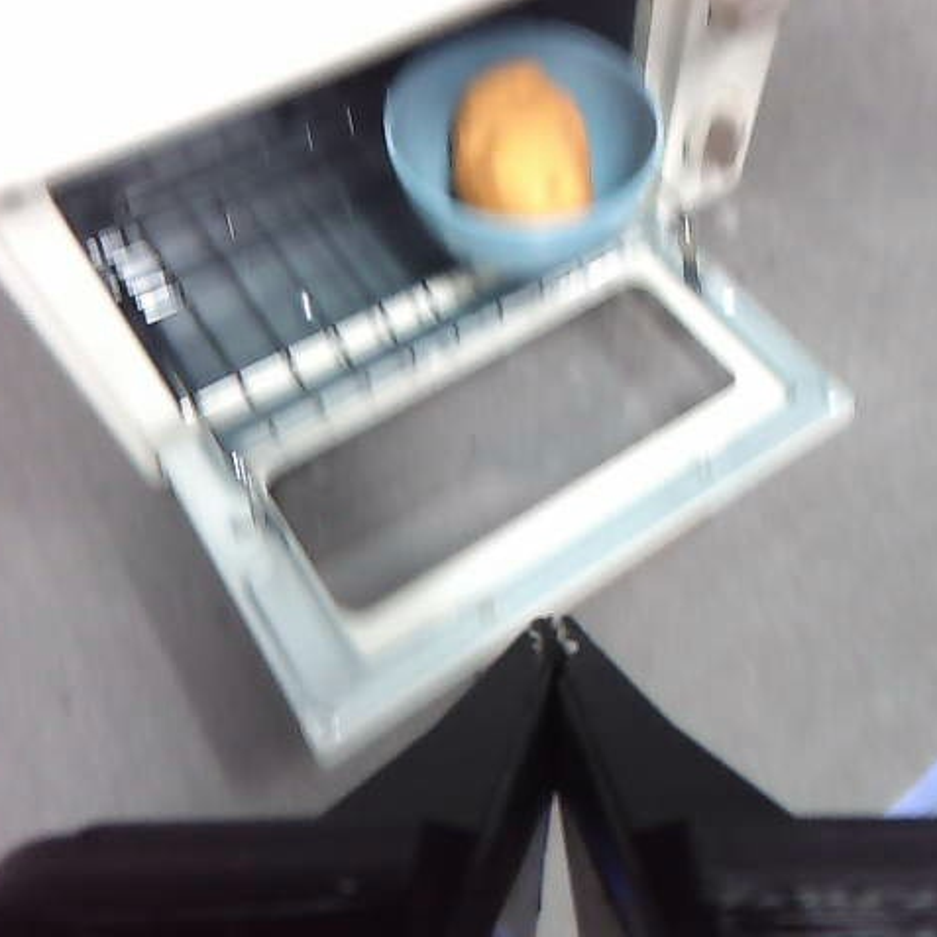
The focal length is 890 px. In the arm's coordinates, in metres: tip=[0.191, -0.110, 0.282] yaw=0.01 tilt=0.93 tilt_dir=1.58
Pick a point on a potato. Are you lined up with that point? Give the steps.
Potato: pixel (521, 138)
Going straight down, the gripper lands at: (560, 917)
Offset right in the picture ≈ -0.015 m
Offset up in the picture ≈ 0.298 m
Picture right, in the arm's axes = (cos(yaw), sin(yaw)) = (cos(0.01), sin(0.01)) = (1.000, 0.010)
Picture up, in the arm's axes = (-sin(yaw), cos(yaw)) = (-0.010, 1.000)
Move = offset right × picture right + offset up × picture up = -0.015 × (1.000, 0.010) + 0.298 × (-0.010, 1.000) = (-0.018, 0.298) m
Goal = tip + move = (0.191, -0.110) + (-0.018, 0.298) = (0.173, 0.188) m
Distance to move = √((-0.018)² + 0.298²) = 0.299 m
Lined up (within 0.02 m)? 0.299 ≥ 0.02, so no
